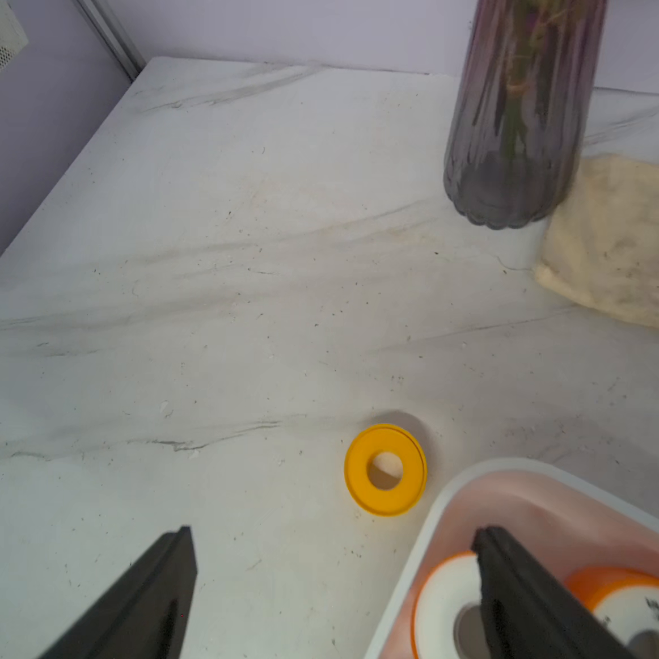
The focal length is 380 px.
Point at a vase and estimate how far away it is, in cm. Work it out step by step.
Position in the image: (518, 117)
Edge pixels: (456, 97), (586, 121)
Span in pixels = sqrt((586 - 456)^2 + (121 - 97)^2) = 132 px
Physical span: about 9.3 cm
Distance = focal length * physical span / span in pixels = 380 * 9.3 / 132 = 26.8 cm
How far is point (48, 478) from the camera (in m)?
0.345
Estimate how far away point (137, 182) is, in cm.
48.1
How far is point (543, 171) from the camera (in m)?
0.287
